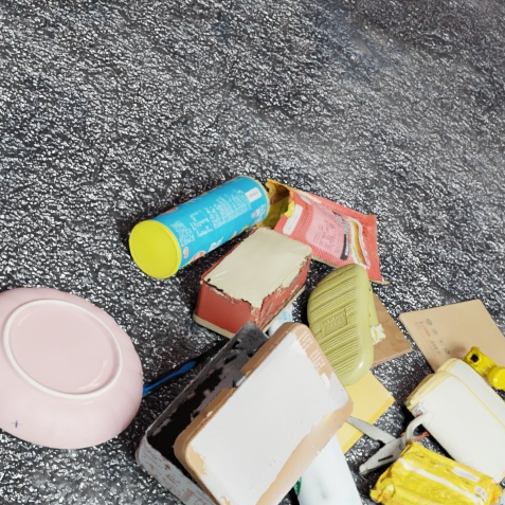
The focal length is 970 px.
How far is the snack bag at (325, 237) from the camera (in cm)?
138.1
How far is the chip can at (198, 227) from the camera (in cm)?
121.6
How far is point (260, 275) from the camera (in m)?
1.152
